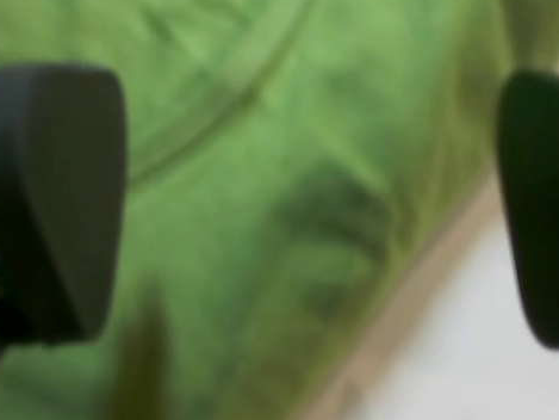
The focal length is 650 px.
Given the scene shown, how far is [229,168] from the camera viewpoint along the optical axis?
0.150 m

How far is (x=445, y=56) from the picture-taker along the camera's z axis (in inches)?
5.66

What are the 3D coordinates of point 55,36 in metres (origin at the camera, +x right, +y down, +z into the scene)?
(-0.062, -0.048, 0.181)

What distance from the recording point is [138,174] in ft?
0.506

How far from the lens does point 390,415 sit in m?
0.182

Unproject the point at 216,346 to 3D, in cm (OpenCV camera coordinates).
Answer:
(-1.4, 3.0, 14.6)

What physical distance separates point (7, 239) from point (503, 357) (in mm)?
149

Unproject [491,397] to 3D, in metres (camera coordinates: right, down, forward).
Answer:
(0.059, 0.052, 0.183)

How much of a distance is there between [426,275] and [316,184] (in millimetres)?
62

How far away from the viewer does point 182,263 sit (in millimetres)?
148

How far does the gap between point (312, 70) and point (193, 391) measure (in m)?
0.077

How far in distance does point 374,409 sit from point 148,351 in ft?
0.227

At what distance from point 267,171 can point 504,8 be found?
67 mm

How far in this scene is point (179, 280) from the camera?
5.83 inches

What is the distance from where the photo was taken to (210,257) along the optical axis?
0.483 ft

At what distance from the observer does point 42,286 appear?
0.081 m

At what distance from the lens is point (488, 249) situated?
0.191 metres

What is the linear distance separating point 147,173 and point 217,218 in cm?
2.1
